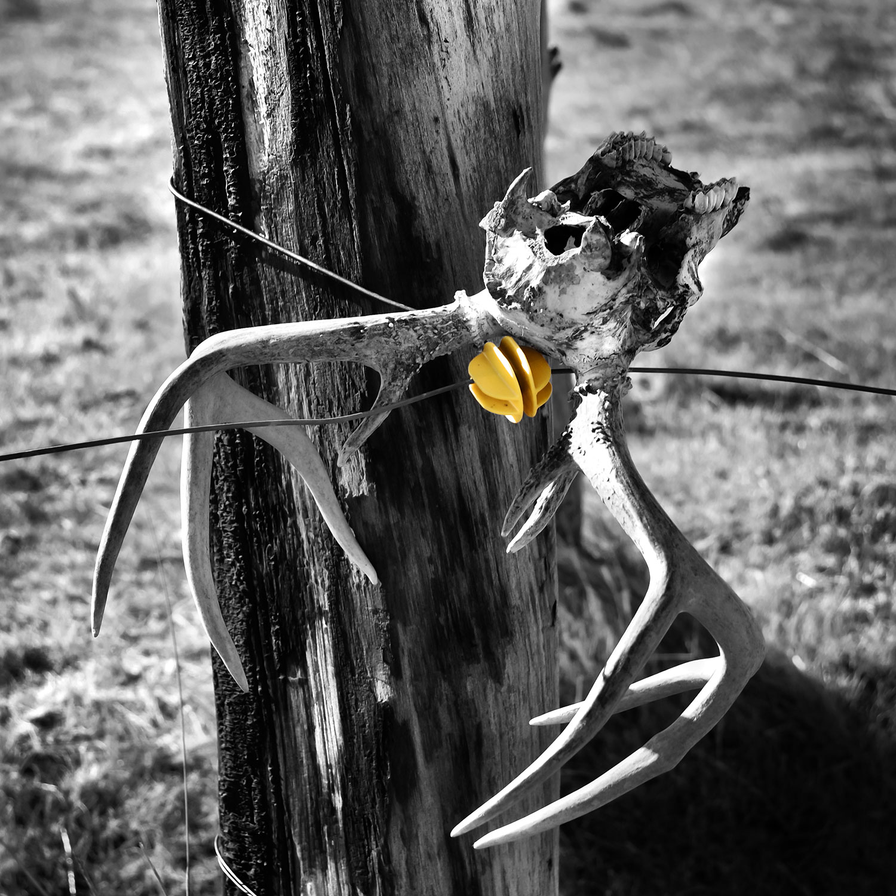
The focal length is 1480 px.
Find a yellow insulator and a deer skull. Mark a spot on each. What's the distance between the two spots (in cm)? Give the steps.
Yellow insulator: at (510, 379), depth ≈ 103.3 cm
Deer skull: at (577, 316), depth ≈ 102.2 cm
Difference in the image plane ≈ 6.3 cm
Depth difference = 103.3 - 102.2 = 1.1 cm
Straight-line distance = sqrt(difference in the image plane^2 + depth difference^2) = sqrt(6.3^2 + 1.1^2) = 6.4 cm
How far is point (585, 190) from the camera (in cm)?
107.2
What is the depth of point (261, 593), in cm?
120.5
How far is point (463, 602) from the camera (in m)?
1.177
